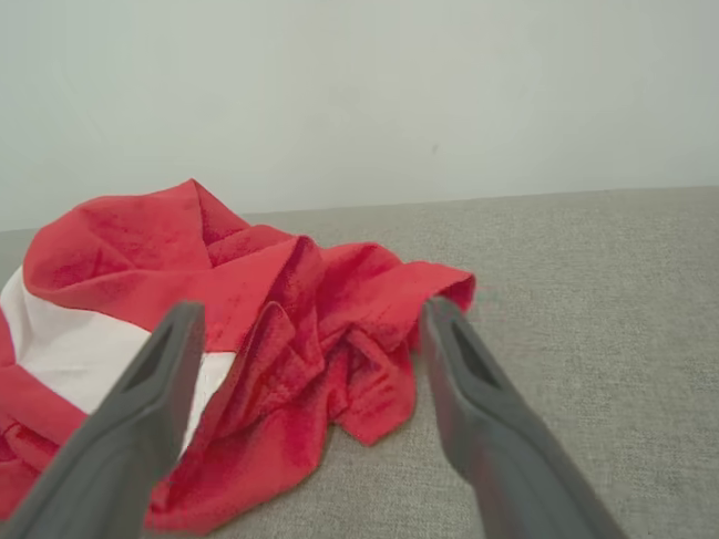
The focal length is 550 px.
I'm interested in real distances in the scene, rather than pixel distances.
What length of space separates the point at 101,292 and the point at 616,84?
1.555 ft

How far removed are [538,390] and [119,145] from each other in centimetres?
59.5

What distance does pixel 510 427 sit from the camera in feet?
0.260

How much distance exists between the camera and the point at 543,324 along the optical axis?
0.257 m

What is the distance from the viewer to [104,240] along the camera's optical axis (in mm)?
245

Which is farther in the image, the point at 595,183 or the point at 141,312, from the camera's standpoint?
the point at 595,183

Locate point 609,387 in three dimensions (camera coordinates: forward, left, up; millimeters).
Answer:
(218, -100, -47)

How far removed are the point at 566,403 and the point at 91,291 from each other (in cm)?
19.9

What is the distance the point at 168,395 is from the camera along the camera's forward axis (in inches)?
3.31

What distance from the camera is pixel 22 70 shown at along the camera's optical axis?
24.83 inches

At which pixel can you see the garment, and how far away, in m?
(106, 260), 0.239 m

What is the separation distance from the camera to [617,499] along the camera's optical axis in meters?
0.176

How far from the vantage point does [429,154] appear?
0.572m

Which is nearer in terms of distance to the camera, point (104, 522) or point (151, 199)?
point (104, 522)

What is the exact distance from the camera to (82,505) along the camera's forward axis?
2.49 inches

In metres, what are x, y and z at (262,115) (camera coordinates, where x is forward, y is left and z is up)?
(0.591, 0.105, 0.167)

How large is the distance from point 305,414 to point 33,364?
0.110 m

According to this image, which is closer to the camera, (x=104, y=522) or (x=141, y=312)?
(x=104, y=522)
